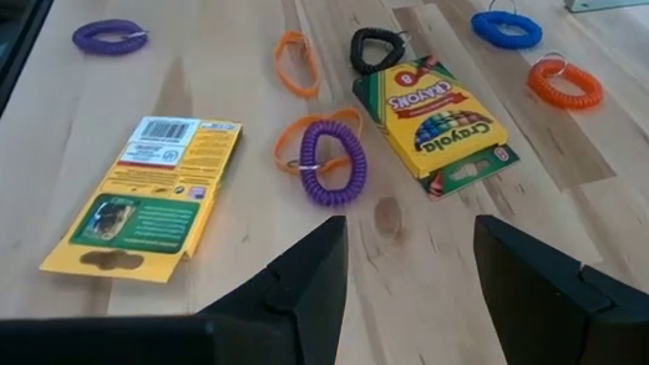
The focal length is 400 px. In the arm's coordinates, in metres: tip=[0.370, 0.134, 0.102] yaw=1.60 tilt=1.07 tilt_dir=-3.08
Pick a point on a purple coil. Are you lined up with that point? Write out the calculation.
Purple coil: at (333, 162)
Spot straight below the gripper: (418, 346)
Gap right in the image ≈ -0.049 m
Gap up in the image ≈ 0.110 m
Image right, in the arm's axes = (cos(yaw), sin(yaw)) = (cos(1.60), sin(1.60)) = (-0.029, 1.000)
Image up, in the arm's axes = (-sin(yaw), cos(yaw)) = (-1.000, -0.029)
Move = gap right · image right + gap up · image up = -0.049 · (-0.029, 1.000) + 0.110 · (-1.000, -0.029) = (-0.109, -0.052) m
Goal = tip + move = (0.370, 0.134) + (-0.109, -0.052) = (0.261, 0.082) m
Length of the move = √((-0.109)² + (-0.052)²) = 0.121 m
Lined up (within 0.02 m)? 0.121 ≥ 0.02, so no
